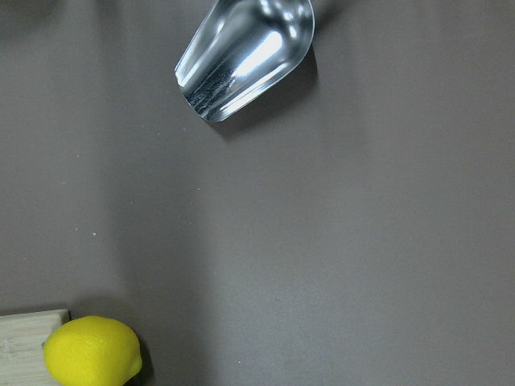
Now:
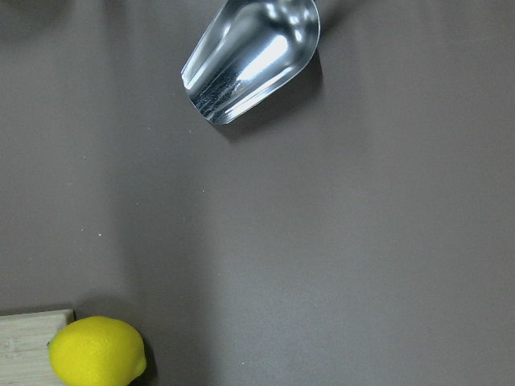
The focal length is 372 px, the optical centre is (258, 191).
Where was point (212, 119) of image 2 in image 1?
[206, 116]
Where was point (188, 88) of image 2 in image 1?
[182, 85]
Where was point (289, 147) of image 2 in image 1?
[284, 144]
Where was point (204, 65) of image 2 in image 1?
[198, 62]
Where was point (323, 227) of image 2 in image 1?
[319, 224]
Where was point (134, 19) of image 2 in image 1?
[127, 16]
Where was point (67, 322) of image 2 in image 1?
[62, 322]
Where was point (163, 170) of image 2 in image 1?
[158, 169]
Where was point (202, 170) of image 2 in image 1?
[197, 168]
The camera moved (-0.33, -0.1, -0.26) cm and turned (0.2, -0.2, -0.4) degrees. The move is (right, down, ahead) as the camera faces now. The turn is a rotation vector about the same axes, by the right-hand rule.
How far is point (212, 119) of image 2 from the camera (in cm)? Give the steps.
Same point in image 1: (206, 116)
Lens distortion: small
Corrected for the turn = (206, 116) rotated by (-0.2, 0.2, 0.4) degrees = (208, 117)
Parallax in x = 208 − 212 = -4 px, too small to triangulate
Estimated depth ≈ 37.2 cm
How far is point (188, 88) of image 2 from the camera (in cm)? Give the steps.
Same point in image 1: (182, 85)
Lens distortion: small
Corrected for the turn = (182, 85) rotated by (-0.2, 0.2, 0.4) degrees = (184, 86)
Parallax in x = 184 − 188 = -4 px, too small to triangulate
Estimated depth ≈ 36.9 cm
